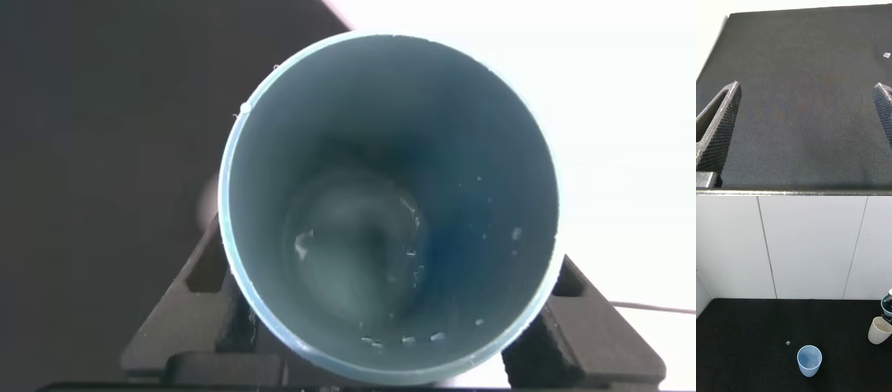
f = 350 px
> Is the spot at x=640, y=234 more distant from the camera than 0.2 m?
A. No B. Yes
B.
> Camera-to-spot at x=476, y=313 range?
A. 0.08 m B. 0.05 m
A.
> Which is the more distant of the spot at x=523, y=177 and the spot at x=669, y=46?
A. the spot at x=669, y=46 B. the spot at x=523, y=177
A.
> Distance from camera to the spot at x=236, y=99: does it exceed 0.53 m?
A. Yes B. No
B.
